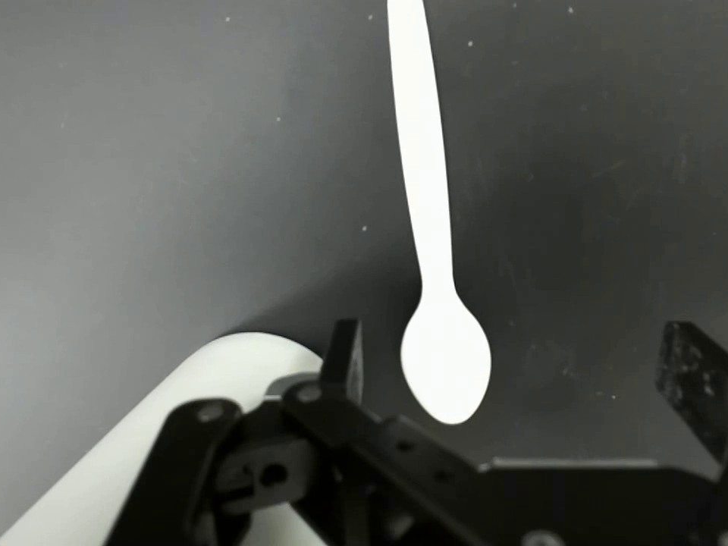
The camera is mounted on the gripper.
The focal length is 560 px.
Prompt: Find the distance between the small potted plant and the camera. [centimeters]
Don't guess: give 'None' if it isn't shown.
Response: None

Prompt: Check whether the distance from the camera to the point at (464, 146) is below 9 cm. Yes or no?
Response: No.

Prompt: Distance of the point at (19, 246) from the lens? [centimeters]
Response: 20.8 cm.

